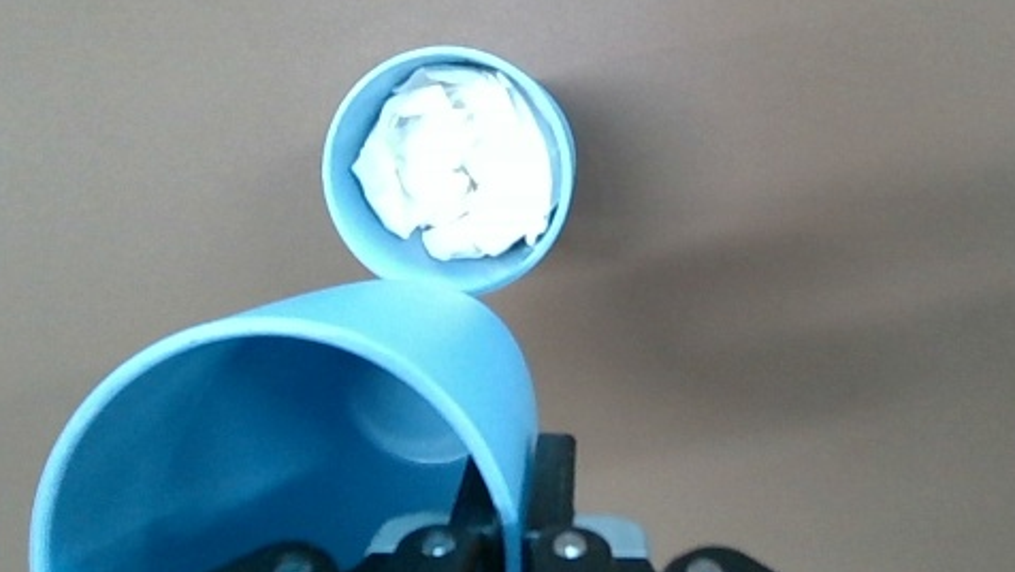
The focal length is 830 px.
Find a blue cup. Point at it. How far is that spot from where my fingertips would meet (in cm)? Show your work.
Where the fingertips would meet: at (529, 485), depth: about 16.4 cm
Blue cup: at (280, 468), depth: about 18.3 cm
Ahead = object depth - fingertip depth = 18.3 - 16.4 = 1.9 cm
Right of the fingertips: about -5.7 cm
Down from the fingertips: about 0.3 cm
Total distance = sqrt(ahead^2 + right^2 + down^2) = sqrt(1.9^2 + (-5.7)^2 + 0.3^2) = 6.0 cm
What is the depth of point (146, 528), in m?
0.147
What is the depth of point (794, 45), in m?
0.348
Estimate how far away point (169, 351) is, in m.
0.128
